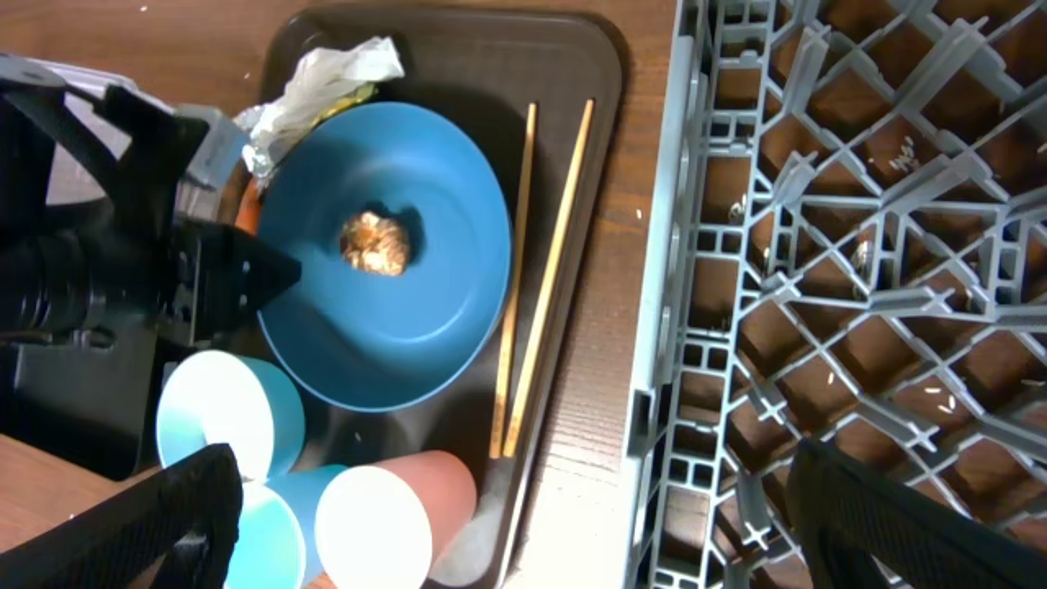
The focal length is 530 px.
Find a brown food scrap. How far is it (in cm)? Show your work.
Pixel: (377, 246)
Edges: (366, 271), (383, 218)
Span in the image = sqrt((383 - 366)^2 + (271 - 218)^2) = 56 px
Actual span ≈ 3.9 cm
Depth = focal length * actual span / span in the image = 530 * 3.9 / 56 = 36.9 cm
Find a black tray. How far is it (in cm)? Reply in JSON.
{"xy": [488, 59], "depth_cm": 37.7}
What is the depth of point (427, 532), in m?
0.282
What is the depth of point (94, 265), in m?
0.257
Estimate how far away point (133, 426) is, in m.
0.488
